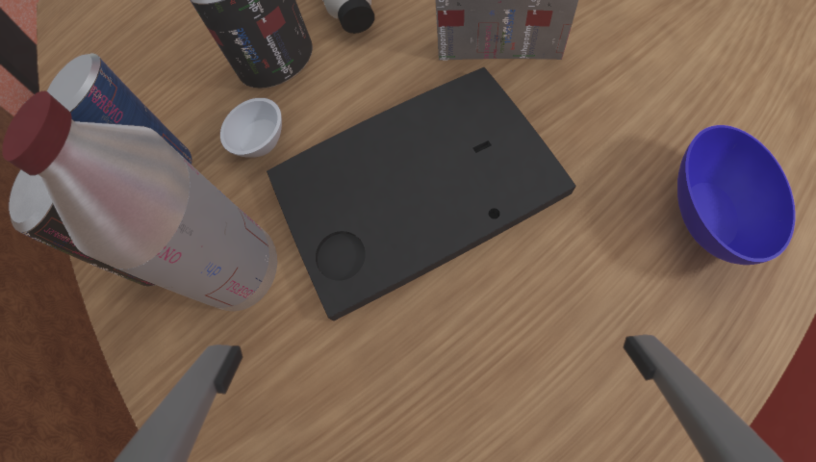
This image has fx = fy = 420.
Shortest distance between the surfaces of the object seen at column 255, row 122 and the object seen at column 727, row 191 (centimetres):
28.3 centimeters
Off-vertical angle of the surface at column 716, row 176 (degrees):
42°
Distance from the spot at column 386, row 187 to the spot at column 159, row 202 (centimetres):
15.4 centimeters
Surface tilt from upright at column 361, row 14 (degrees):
0°
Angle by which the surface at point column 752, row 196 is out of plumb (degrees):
35°
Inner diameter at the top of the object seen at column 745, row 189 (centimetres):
9.7 centimeters
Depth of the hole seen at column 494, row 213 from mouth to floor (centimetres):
0.8 centimeters
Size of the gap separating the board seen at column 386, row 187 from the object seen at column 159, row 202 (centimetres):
1.7 centimeters
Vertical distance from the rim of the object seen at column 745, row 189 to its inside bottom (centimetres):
4.5 centimeters
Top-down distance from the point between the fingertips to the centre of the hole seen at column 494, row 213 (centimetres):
10.1 centimeters
